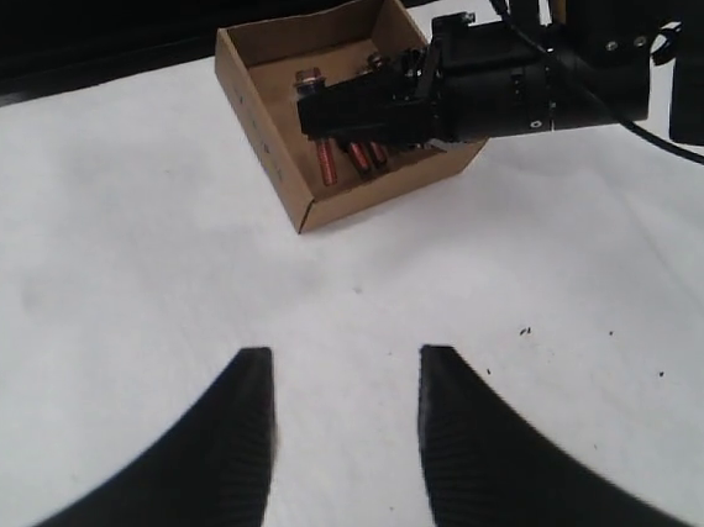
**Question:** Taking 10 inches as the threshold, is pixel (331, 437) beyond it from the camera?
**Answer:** yes

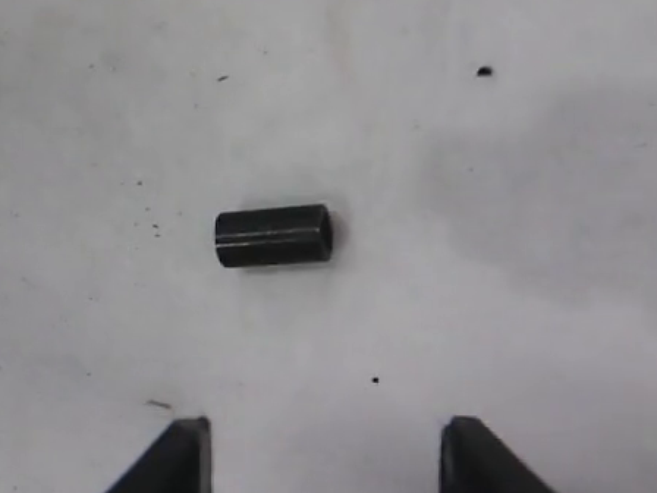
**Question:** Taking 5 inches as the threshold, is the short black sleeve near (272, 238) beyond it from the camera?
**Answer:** yes

